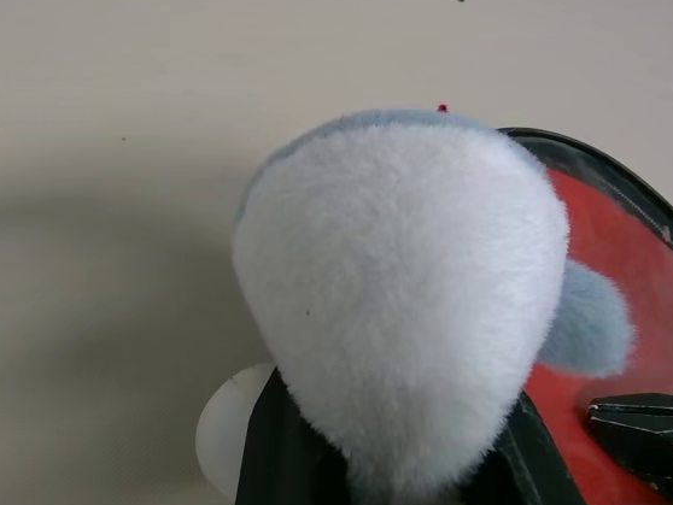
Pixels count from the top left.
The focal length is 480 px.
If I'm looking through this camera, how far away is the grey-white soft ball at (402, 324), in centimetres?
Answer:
5.7
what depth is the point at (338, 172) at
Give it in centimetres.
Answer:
6.2
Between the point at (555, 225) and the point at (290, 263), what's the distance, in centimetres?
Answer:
3.6
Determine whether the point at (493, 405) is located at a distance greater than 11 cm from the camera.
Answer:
Nope
